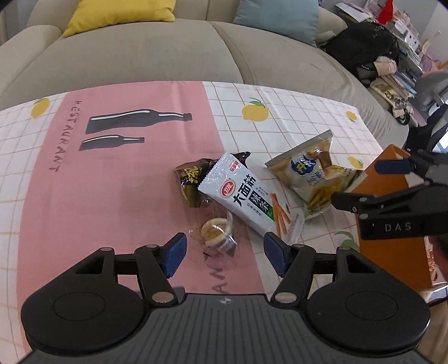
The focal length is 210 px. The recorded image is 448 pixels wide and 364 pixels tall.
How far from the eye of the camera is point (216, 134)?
0.318 meters

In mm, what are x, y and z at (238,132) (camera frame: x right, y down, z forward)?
(22, -88, 331)

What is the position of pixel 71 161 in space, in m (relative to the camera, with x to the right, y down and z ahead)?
(-0.214, -0.035, 0.232)

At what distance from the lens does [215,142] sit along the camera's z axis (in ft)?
1.006

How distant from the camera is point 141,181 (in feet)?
0.802

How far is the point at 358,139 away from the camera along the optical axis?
43.6 cm

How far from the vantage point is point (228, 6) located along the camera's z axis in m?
0.743

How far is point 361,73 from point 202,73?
33.89 inches

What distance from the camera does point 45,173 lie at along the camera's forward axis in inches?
8.30

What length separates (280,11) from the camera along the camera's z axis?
71.3 cm

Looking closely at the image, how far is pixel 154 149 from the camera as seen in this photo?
0.902ft

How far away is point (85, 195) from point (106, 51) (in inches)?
17.49

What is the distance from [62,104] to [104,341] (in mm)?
424

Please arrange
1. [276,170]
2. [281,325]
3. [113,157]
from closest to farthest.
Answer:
[281,325]
[113,157]
[276,170]

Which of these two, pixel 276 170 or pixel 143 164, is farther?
pixel 276 170

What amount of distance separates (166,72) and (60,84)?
0.850 feet

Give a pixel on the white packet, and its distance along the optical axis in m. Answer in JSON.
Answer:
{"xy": [238, 192], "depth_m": 0.226}

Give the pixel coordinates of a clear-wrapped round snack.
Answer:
(217,230)

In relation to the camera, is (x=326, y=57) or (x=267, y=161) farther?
(x=326, y=57)
